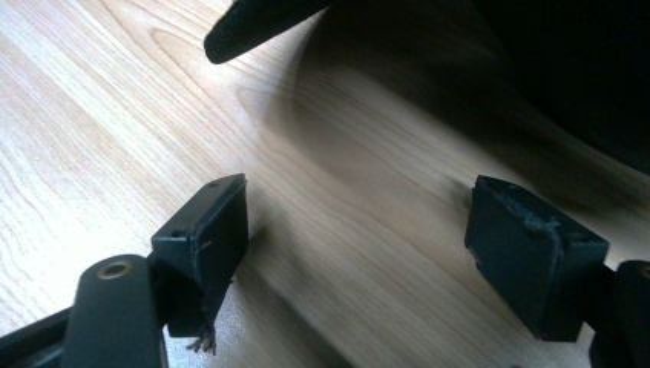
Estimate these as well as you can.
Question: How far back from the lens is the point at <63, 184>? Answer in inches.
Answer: 4.7 in

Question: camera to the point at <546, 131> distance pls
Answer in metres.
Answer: 0.131 m

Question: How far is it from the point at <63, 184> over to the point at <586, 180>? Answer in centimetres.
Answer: 19.0 cm

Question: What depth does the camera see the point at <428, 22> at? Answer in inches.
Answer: 6.3 in

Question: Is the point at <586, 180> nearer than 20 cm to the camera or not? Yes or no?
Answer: yes

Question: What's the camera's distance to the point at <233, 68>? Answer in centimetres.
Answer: 14.4 cm

